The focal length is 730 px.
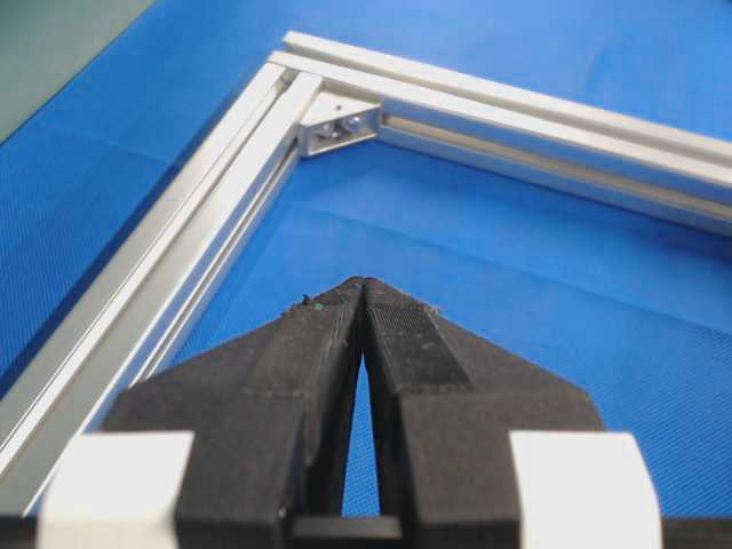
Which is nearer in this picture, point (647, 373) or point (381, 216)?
point (647, 373)

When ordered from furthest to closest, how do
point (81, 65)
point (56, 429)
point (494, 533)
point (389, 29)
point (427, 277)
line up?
1. point (389, 29)
2. point (81, 65)
3. point (427, 277)
4. point (56, 429)
5. point (494, 533)

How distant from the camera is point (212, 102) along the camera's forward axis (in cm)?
36.8

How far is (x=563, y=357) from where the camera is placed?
28.1 cm

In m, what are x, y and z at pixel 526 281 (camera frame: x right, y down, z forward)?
(0.072, 0.005, 0.304)

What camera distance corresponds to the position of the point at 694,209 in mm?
323

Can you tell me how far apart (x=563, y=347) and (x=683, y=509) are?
0.071 meters

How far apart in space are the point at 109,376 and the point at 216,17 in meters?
0.258

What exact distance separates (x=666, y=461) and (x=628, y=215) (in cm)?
12.3

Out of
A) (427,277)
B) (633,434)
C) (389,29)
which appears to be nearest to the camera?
(633,434)

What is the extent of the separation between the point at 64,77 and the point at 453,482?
0.362 m

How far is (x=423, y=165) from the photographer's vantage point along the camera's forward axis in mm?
346

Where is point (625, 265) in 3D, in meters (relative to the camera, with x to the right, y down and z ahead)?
(0.117, -0.002, 0.314)

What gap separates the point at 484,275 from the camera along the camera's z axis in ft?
1.001

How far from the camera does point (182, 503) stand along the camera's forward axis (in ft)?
0.218

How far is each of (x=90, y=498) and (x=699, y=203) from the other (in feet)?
1.033

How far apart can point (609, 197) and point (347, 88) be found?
13.0 centimetres

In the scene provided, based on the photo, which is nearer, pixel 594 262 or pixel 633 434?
pixel 633 434

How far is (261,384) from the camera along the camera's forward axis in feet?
0.283

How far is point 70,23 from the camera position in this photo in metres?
0.398

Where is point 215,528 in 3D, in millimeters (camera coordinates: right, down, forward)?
(-12, 23, 64)

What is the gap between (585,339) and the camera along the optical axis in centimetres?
28.7

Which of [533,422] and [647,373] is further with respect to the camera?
[647,373]
